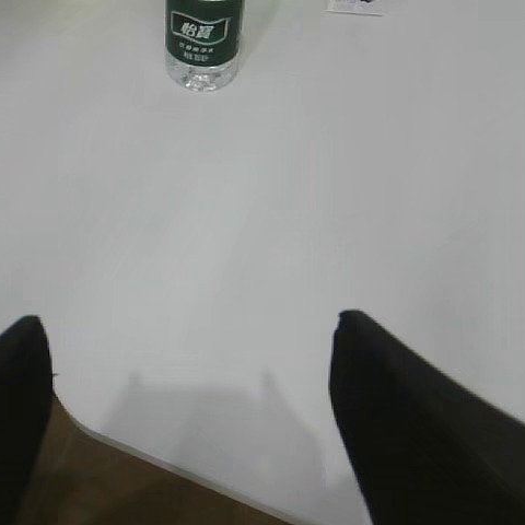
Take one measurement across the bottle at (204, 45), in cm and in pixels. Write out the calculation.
Physical size ~ 5.2 cm
Edges: (166, 45), (238, 45)
Size in the image = 238 - 166 = 72 px
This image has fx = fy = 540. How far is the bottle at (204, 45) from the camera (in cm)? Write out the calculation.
Distance = focal length * physical size / size in the image = 540 * 5.2 / 72 = 39.0 cm
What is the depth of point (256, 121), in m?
0.398
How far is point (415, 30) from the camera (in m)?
0.466
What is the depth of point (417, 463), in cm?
8.2
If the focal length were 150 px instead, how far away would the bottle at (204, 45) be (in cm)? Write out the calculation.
Distance = focal length * physical size / size in the image = 150 * 5.2 / 72 = 10.8 cm
